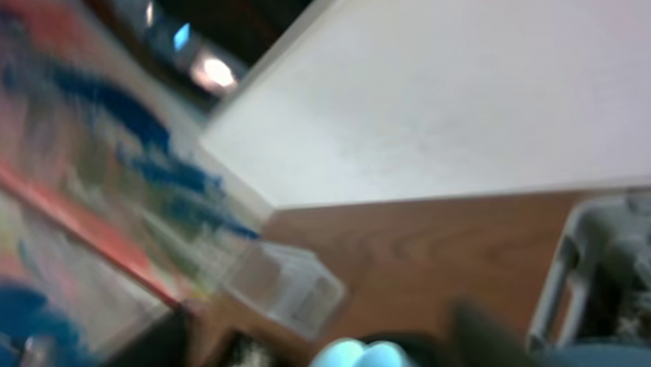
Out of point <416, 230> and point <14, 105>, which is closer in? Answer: Point <416, 230>.
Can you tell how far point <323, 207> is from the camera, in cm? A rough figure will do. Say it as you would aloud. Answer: One hundred five centimetres.
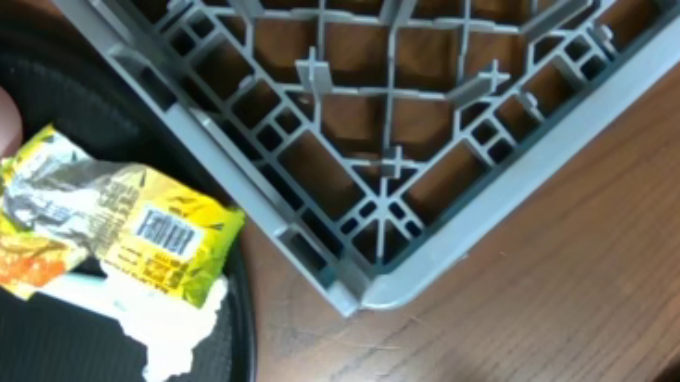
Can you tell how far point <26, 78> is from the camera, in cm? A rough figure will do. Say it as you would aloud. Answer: Thirty-four centimetres.
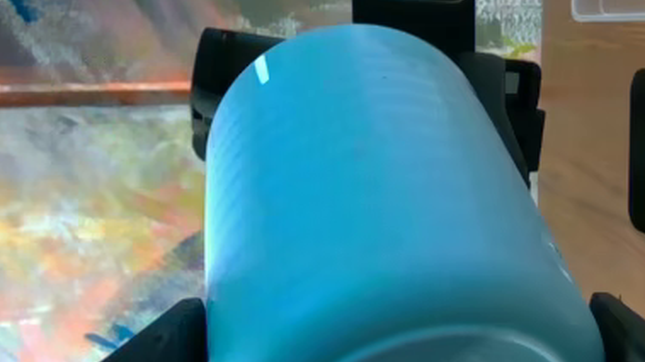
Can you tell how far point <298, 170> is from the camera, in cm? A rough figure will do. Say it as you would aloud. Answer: Ten centimetres.
